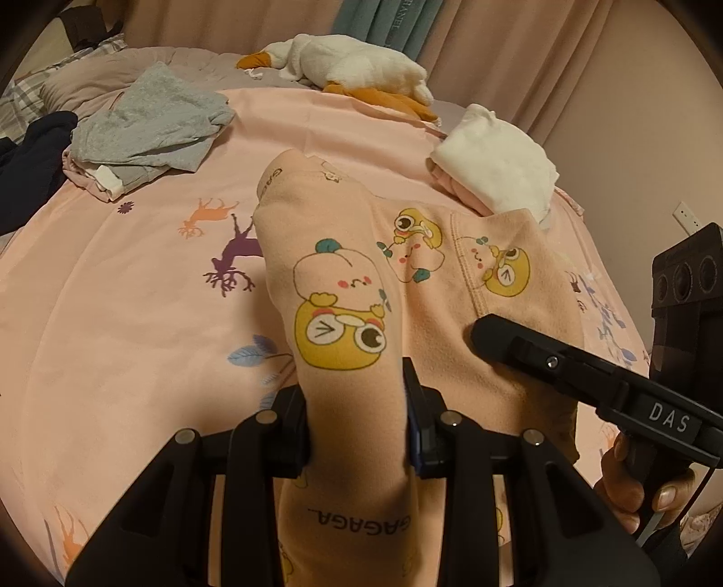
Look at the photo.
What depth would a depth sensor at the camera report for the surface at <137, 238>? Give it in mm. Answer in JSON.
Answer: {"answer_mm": 226}
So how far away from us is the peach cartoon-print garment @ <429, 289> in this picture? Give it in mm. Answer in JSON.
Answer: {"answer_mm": 137}
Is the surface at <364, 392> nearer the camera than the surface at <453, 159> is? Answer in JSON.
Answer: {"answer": true}
